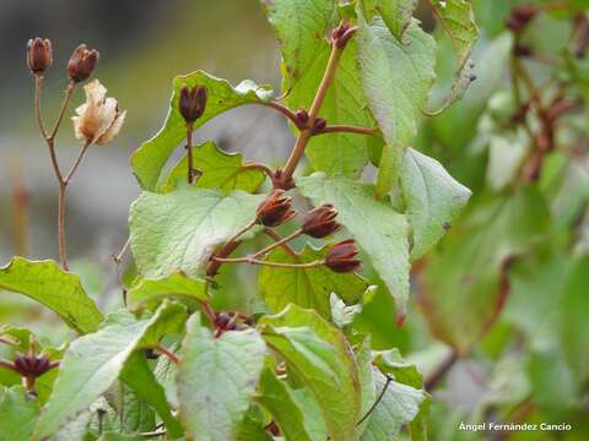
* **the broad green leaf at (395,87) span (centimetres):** 4
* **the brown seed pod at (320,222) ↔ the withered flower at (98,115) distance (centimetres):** 7
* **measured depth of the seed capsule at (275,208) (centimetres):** 46
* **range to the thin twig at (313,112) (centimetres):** 49
